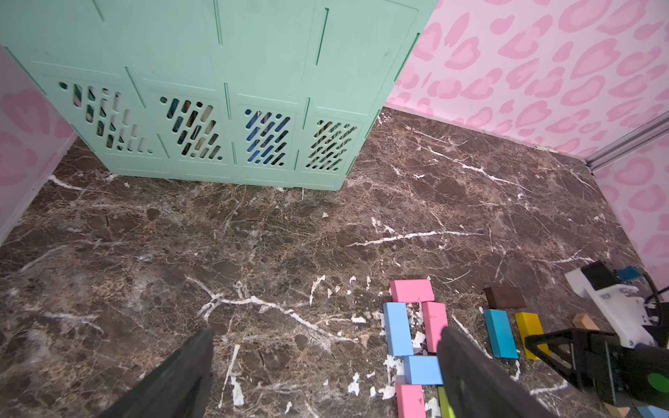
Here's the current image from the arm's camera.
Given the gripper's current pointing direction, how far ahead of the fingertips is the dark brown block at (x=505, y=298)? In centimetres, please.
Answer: 21.5
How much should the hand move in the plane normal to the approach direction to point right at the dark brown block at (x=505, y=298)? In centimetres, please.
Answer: right by 29.1, down by 20.6
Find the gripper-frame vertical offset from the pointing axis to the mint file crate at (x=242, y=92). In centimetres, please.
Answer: up by 8.0
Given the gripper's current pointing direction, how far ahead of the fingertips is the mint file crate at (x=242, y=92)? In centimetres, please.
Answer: 19.3
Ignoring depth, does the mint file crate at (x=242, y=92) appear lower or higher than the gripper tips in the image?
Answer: higher
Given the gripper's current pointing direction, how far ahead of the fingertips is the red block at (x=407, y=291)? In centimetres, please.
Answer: 18.8
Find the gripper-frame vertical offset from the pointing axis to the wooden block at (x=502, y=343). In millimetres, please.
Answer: down by 228
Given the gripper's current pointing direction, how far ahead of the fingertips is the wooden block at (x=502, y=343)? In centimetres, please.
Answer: 15.7
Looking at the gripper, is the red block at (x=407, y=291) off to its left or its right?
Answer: right
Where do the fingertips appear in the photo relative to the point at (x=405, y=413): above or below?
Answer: above
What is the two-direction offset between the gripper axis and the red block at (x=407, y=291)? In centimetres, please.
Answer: right by 11.6, down by 16.3
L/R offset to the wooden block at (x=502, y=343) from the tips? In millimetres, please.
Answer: right by 255
